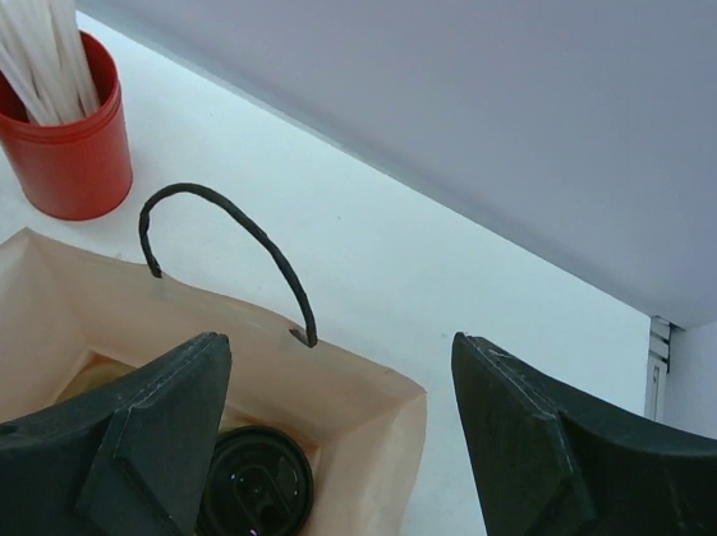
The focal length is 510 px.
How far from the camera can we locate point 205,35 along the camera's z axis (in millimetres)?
583

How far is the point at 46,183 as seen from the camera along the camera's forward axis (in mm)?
429

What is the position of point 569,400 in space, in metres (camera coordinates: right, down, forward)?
(0.036, 0.023, 0.088)

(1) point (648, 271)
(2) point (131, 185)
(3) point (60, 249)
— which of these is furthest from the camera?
(1) point (648, 271)

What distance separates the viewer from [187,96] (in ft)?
1.950

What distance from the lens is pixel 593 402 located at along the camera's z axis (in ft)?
0.282

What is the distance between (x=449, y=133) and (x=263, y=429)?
1.252 feet

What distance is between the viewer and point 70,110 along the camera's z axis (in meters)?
0.426

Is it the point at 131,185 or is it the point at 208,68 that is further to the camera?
the point at 208,68

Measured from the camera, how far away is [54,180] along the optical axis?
427 millimetres

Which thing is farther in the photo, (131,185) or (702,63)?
(131,185)

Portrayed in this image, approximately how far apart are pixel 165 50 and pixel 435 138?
1.162 feet

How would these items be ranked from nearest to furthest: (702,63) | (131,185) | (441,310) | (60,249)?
(60,249), (702,63), (131,185), (441,310)

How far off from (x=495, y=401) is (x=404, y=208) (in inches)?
21.27

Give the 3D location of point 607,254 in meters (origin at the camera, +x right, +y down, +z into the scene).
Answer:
(0.314, -0.017, 0.643)

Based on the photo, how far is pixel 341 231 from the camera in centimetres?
58.9

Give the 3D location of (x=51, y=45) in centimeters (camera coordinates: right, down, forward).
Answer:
(-24.6, -17.9, 38.5)

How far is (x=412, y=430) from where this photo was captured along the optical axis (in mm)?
257

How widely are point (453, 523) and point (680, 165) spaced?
41.8cm

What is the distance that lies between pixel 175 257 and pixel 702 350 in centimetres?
66.8

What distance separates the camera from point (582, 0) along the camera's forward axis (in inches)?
16.05

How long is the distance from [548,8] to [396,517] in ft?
1.346

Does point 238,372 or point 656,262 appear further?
point 656,262
